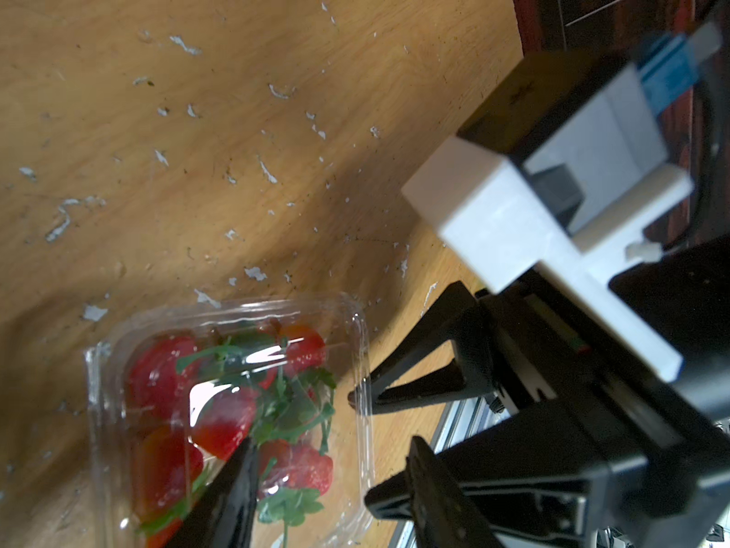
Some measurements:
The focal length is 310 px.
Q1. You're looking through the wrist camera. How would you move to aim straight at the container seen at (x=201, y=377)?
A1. Left: 4.6 cm, up: 0.2 cm

